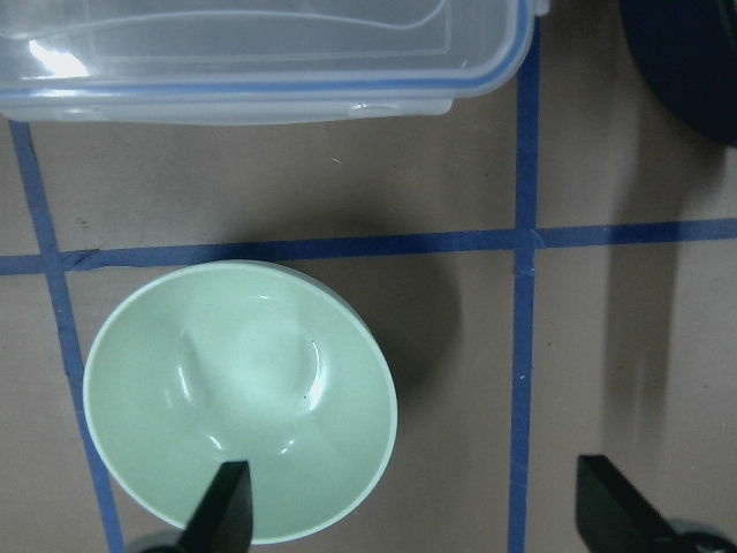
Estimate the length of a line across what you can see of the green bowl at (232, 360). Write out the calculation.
Physical size ~ 13.3 cm
Edge pixels: (86, 366), (395, 431)
Size in pixels = sqrt((395 - 86)**2 + (431 - 366)**2) = 316 px
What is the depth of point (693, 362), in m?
0.276
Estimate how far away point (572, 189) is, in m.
0.254
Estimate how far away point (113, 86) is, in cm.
17.4
